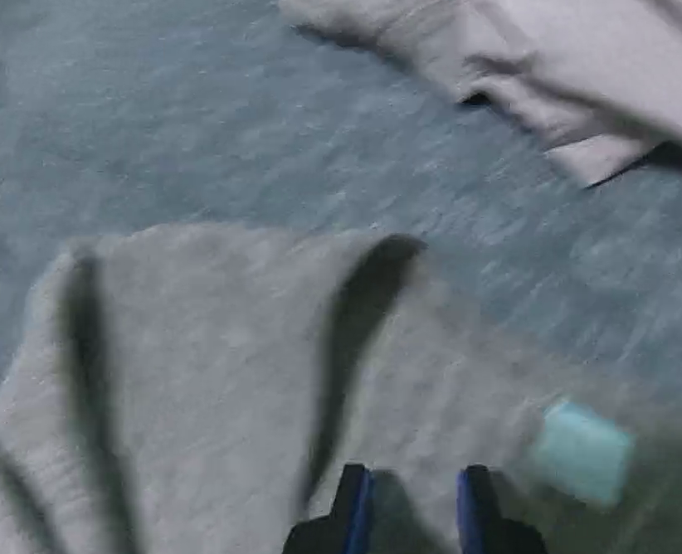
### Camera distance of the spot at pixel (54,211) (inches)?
9.1 in

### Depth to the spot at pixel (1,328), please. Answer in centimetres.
20.9 cm

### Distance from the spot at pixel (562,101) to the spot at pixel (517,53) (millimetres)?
21 mm

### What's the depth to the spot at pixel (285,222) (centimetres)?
17.4 cm

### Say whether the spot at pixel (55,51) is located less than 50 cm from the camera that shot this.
yes

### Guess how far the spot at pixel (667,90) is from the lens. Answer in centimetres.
12.3 cm

